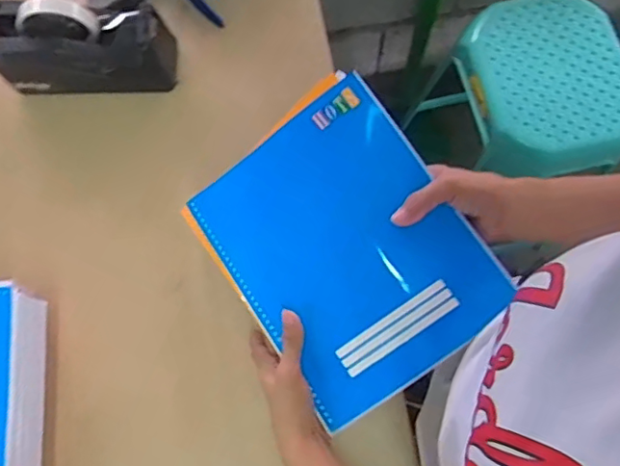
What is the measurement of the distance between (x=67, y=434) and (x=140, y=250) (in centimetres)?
22.5

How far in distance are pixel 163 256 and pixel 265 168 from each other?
24.6cm

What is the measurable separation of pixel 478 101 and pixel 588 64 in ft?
0.764

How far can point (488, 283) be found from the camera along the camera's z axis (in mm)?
488

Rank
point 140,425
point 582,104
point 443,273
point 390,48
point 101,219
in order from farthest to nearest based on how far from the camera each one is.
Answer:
point 390,48, point 582,104, point 101,219, point 140,425, point 443,273

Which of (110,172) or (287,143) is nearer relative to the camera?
(287,143)

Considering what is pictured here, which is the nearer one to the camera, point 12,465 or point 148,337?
point 12,465

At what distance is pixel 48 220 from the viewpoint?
72.7 cm

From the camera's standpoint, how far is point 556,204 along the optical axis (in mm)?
474

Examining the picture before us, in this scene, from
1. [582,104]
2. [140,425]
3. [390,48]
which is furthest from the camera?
[390,48]

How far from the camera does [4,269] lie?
696 mm

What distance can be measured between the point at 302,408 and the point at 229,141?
0.412 metres

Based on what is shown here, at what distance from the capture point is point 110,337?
0.669 metres

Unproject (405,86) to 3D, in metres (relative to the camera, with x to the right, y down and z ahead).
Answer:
(0.301, -0.461, 1.766)

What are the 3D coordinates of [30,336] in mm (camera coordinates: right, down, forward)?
(-278, 103, 560)

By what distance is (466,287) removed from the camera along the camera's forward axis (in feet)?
1.621

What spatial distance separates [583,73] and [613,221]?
73.1 cm

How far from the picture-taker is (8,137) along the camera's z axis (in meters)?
0.745

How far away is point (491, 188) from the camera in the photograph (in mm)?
481

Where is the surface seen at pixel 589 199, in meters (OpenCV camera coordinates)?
(0.232, -0.028, 0.466)

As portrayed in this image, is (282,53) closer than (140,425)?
No

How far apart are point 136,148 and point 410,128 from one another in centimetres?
116.3

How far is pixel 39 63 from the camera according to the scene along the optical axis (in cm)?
66.6
